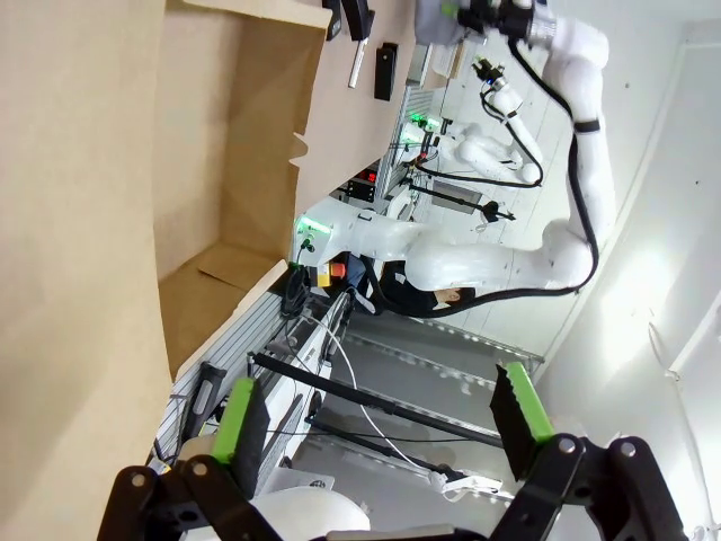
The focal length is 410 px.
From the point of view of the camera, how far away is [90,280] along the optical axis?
0.143m

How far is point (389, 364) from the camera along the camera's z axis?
398.2 centimetres

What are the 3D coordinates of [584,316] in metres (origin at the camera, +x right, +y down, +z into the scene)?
(2.210, 0.390, 3.616)

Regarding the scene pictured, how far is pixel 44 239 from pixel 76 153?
0.106 feet

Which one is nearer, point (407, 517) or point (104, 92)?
point (104, 92)

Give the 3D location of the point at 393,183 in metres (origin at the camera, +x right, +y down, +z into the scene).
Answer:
(0.189, -0.530, 2.272)

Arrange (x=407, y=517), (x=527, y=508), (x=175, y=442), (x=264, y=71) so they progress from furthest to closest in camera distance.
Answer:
1. (x=407, y=517)
2. (x=175, y=442)
3. (x=264, y=71)
4. (x=527, y=508)

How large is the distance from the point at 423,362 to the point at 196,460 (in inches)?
162.07

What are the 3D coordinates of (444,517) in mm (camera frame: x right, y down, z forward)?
(645, 1851, 2719)

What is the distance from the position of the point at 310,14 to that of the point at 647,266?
3214 millimetres

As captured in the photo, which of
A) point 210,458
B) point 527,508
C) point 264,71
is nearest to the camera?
point 527,508

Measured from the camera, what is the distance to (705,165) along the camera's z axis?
1.937m

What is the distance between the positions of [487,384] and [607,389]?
1.407 metres

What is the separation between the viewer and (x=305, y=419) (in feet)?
4.829

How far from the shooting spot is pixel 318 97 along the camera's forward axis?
519mm

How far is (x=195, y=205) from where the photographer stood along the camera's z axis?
1.162ft

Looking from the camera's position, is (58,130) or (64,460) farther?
(64,460)

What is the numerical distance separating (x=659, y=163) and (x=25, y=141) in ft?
12.373

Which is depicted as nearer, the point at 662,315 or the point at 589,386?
the point at 662,315

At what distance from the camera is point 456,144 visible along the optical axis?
1968mm

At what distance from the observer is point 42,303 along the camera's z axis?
11.4cm

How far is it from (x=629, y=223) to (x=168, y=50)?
151.65 inches

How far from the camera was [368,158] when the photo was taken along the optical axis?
35.28 inches
